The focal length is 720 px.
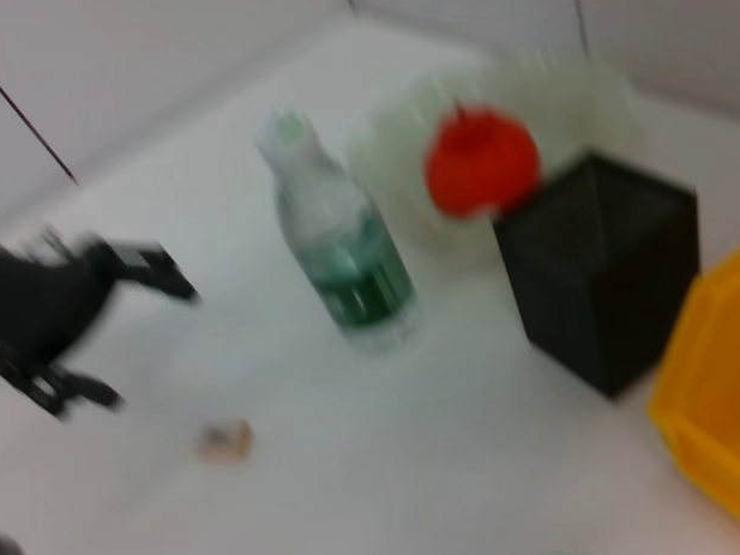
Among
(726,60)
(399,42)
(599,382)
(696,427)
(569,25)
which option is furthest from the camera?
(399,42)

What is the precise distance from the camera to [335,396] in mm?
480

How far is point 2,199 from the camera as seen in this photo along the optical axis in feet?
2.704

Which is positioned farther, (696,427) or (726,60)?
(726,60)

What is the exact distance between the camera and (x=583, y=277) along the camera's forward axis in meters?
0.333

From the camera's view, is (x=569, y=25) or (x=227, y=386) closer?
(x=227, y=386)

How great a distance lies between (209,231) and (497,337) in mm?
328

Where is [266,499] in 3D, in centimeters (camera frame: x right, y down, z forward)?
(-6.2, 13.4, 44.0)

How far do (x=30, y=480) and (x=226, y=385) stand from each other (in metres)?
0.154

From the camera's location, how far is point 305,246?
42.3cm

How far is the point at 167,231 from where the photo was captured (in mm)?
711

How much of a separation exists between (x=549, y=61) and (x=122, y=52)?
485 mm

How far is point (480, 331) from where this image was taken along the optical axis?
476 mm

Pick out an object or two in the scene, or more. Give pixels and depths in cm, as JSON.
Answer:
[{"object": "bottle", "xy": [340, 252], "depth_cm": 42.1}]

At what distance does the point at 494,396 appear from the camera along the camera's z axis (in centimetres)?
43.5

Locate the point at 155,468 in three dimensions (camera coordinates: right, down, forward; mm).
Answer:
(-144, 128, 491)

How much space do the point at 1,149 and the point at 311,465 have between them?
56.7 cm

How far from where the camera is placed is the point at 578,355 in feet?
1.297
